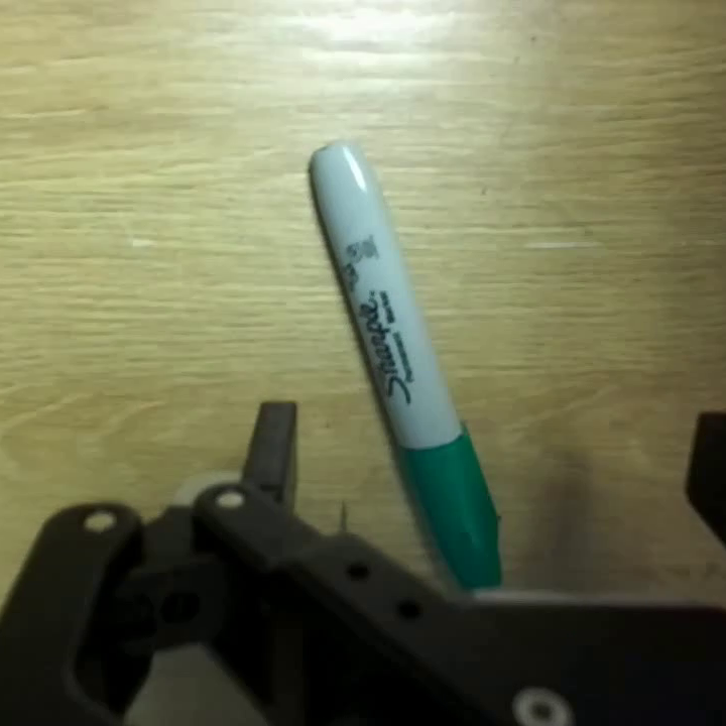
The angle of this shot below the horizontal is 75°.
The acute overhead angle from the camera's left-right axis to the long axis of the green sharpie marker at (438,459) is 70°.
